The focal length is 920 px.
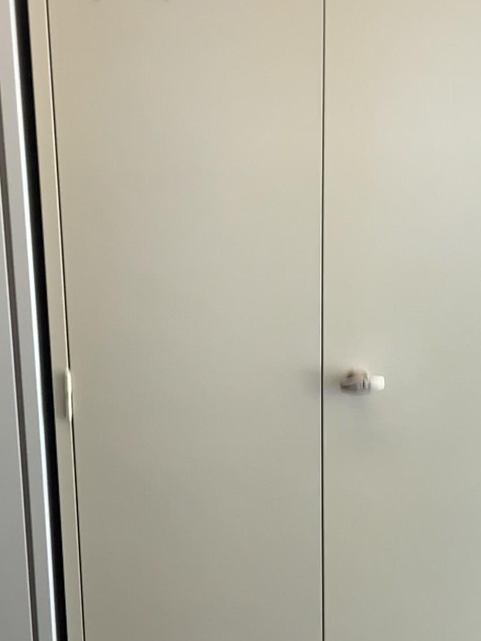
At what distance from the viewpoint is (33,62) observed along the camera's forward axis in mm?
1540

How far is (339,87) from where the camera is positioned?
1.62 meters

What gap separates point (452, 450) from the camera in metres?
1.79

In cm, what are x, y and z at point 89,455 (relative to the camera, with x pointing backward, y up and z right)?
(-170, -25, -28)

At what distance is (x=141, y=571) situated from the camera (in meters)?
1.75

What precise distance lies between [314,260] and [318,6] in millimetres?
438

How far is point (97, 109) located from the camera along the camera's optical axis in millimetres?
1573

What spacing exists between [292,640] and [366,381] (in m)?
0.55

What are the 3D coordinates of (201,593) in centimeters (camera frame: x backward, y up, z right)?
(-178, -53, -8)

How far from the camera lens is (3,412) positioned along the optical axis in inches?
64.0

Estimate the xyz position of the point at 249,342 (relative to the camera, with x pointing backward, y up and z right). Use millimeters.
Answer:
(-1694, -41, 15)

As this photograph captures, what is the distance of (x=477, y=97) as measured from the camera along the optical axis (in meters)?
1.66

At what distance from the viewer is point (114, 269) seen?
1.63 metres

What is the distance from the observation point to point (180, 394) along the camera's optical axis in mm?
1694

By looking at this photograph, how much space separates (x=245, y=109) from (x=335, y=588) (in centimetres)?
93

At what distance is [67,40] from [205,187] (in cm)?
34

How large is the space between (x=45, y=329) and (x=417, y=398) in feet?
2.31
